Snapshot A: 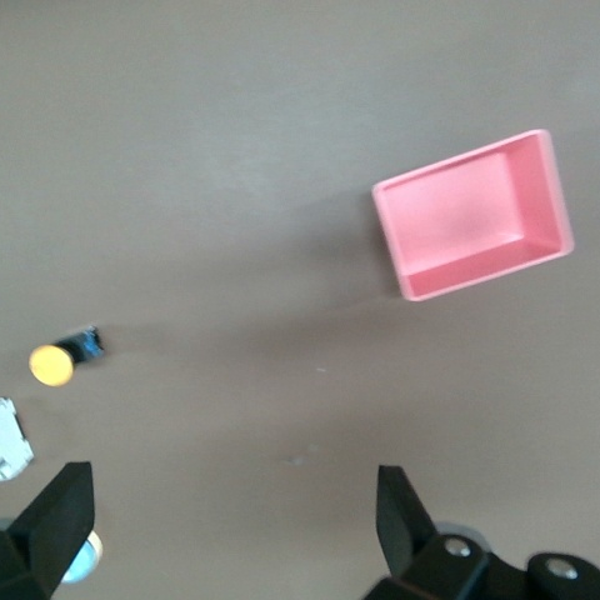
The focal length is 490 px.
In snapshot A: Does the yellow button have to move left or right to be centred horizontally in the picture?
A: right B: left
A: right
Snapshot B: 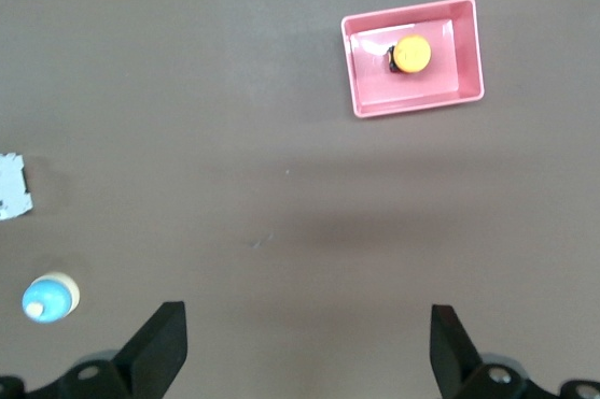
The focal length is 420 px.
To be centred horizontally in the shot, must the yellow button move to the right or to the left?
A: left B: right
A: left
